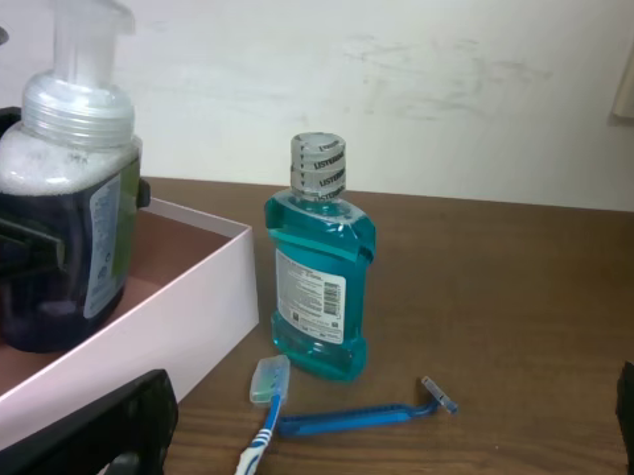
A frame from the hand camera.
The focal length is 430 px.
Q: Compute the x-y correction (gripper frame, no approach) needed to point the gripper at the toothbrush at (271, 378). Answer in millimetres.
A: To line the gripper up with the toothbrush at (271, 378) in its own frame, it should move 78 millimetres left and 145 millimetres down.
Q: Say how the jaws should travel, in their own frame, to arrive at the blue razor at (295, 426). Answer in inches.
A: Move 2.1 inches left, 5.9 inches down and 4.8 inches forward.
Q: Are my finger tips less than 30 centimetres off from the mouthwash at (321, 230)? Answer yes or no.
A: yes
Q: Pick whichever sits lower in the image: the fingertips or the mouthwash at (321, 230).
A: In the image, the fingertips appear lower than the mouthwash at (321, 230).
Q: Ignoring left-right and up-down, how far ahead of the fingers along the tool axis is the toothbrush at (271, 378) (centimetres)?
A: About 16.0 centimetres, forward only.
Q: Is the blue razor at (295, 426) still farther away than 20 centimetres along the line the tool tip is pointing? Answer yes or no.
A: no
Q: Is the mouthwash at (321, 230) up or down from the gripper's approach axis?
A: In the tool frame, pointing straight at the mouthwash at (321, 230) requires the gripper to move down.
